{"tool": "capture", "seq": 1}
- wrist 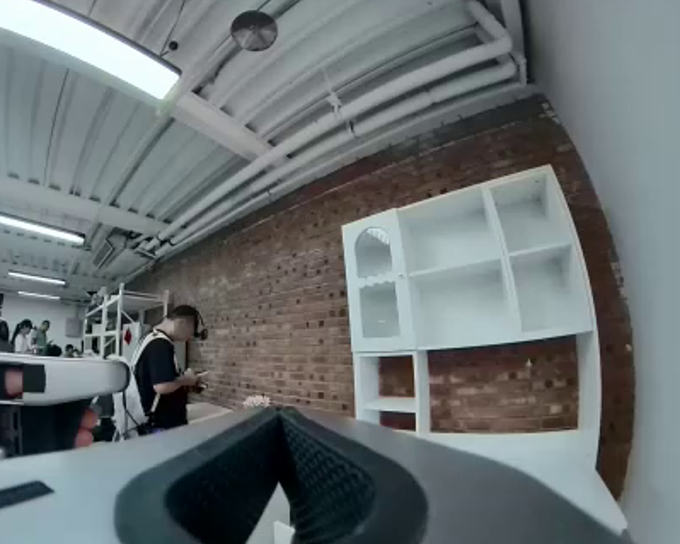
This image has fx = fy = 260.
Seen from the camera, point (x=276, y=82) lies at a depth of 1.4 m.
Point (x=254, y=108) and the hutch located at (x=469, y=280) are 1.7 m apart.
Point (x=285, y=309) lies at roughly 1.8 m from the camera.
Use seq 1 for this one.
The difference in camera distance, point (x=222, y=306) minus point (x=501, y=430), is 1.2 m.
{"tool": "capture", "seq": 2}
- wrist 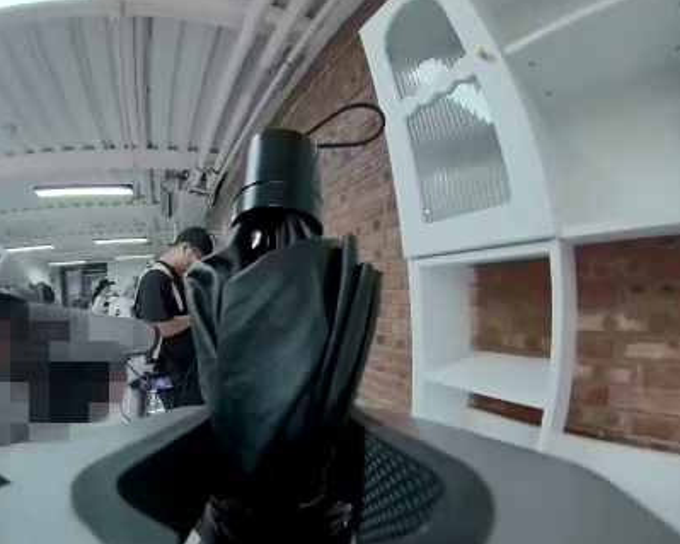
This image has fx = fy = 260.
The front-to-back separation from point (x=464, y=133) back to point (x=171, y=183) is 2.4 m.
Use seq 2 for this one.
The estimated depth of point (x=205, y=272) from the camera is 0.1 m.
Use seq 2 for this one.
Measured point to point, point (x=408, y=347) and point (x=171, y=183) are 3.5 m apart.
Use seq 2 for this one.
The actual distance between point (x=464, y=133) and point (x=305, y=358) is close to 0.5 m.
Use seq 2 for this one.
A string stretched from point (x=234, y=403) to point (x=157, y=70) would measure 2.4 m.
